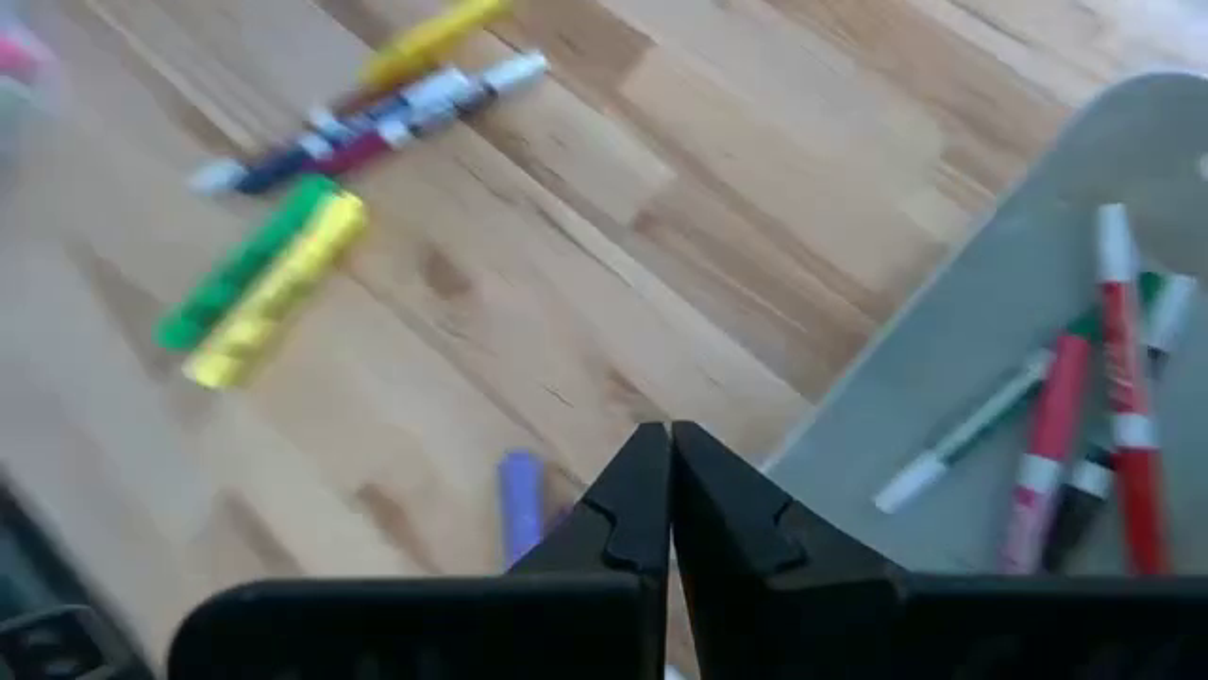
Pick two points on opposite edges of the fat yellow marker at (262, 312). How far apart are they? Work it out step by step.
Actual size ≈ 12.3 cm
Endpoints: (200, 385), (359, 200)
Apparent size = √((359 − 200)² + (385 − 200)²) = 244 px
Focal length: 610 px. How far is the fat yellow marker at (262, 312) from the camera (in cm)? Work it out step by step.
Depth = focal length × actual size ÷ apparent size = 610 × 12.3 ÷ 244 = 30.8 cm
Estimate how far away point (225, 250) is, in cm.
32.8
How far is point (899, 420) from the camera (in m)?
0.249
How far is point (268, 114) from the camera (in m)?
0.333
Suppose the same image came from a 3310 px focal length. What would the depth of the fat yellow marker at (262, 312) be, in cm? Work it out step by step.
Depth = focal length × actual size ÷ apparent size = 3310 × 12.3 ÷ 244 = 166.9 cm
